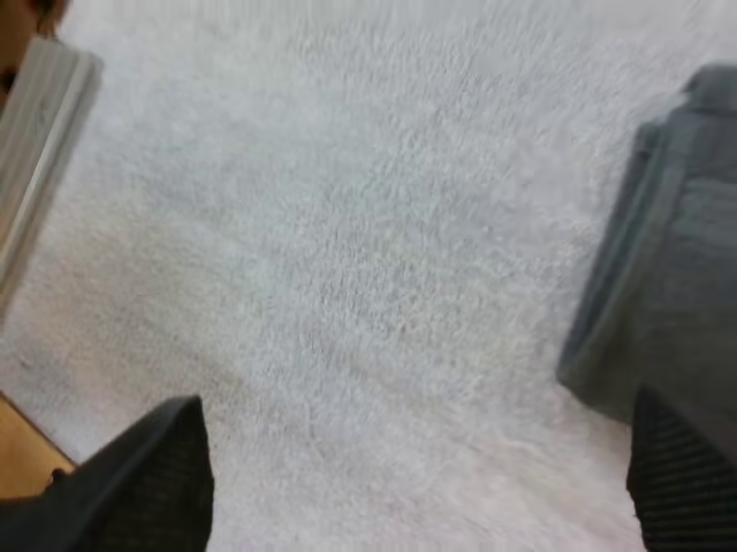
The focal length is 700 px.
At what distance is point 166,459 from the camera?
93mm

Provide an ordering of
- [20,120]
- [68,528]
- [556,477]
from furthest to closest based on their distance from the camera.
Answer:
1. [20,120]
2. [556,477]
3. [68,528]

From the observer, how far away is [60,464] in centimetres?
48.4

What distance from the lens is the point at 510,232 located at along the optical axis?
1.126 ft

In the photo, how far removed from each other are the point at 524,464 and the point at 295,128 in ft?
0.775

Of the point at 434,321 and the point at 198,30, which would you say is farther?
the point at 198,30

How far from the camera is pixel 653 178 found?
0.970 feet

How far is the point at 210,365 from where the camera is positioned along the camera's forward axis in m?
0.430

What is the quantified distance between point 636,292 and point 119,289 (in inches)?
13.52

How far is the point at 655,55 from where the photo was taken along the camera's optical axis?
31.8 centimetres

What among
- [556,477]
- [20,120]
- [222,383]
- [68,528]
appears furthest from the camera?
[20,120]

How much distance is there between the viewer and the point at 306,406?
1.275 feet

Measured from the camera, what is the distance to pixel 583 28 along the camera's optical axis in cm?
33.8

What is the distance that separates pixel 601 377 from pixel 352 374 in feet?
0.442

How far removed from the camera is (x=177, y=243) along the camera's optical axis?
461mm

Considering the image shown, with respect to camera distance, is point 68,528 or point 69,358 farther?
point 69,358

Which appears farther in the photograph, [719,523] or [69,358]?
[69,358]

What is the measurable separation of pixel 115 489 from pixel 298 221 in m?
0.340

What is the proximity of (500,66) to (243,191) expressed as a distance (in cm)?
17.5

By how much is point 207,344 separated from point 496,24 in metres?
0.248

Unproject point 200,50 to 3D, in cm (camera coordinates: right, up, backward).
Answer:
(-12.0, 16.2, -48.0)

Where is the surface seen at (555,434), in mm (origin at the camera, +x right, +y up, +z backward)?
(81, -67, -318)

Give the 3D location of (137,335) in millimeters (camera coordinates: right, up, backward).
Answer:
(-158, -32, -467)
